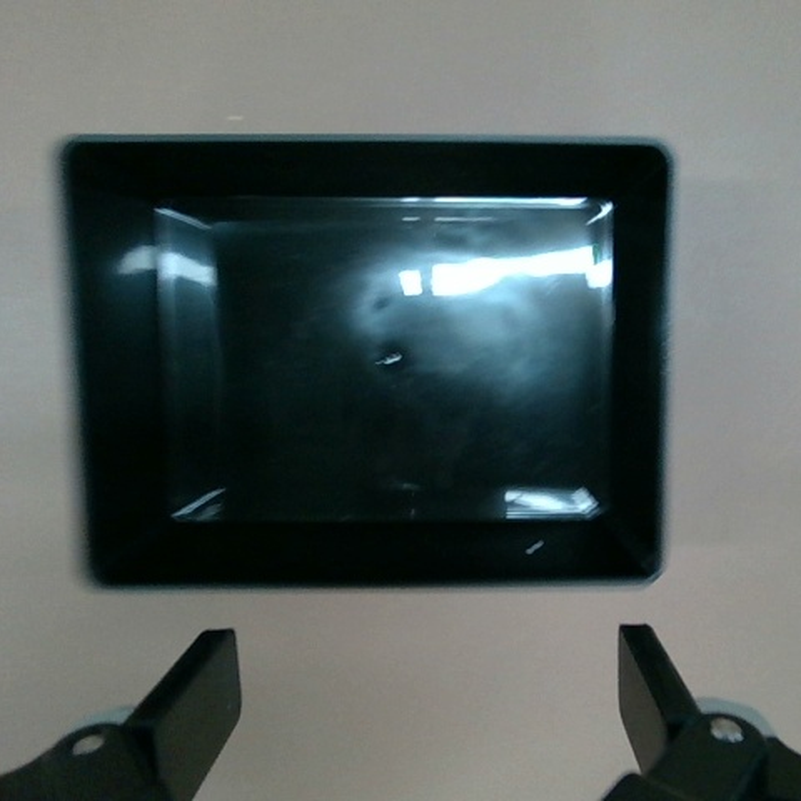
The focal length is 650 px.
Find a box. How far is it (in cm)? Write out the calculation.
Position in the image: (367, 166)
Edges: (75, 362), (664, 362)
Span in the image = 664 - 75 = 589 px
True span ≈ 33.8 cm
Distance = focal length * true span / span in the image = 650 * 33.8 / 589 = 37.3 cm
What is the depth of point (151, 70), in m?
0.41
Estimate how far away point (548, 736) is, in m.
0.47
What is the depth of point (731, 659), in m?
0.46
